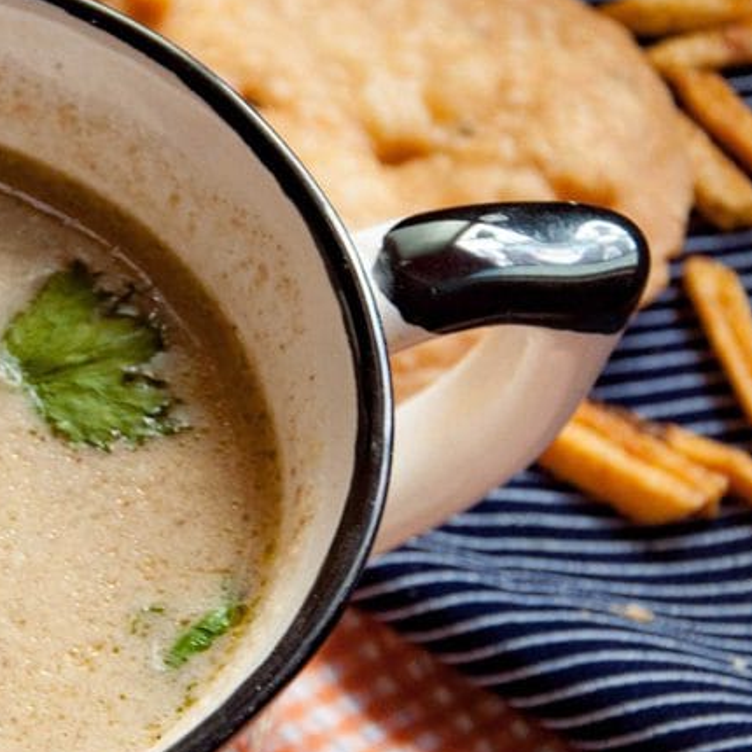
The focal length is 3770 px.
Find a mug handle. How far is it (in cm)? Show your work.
Pixel: (525, 355)
Edges: (378, 555), (562, 201)
Size in pixels = sqrt((562 - 378)^2 + (555 - 201)^2) = 399 px
Actual size ≈ 3.6 cm
Depth = focal length * actual size / size in pixels = 3770 * 3.6 / 399 = 34.0 cm
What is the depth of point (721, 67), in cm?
46.1
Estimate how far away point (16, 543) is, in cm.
36.2
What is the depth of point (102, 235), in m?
0.388
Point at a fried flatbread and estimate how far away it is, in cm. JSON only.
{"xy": [438, 79], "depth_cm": 45.1}
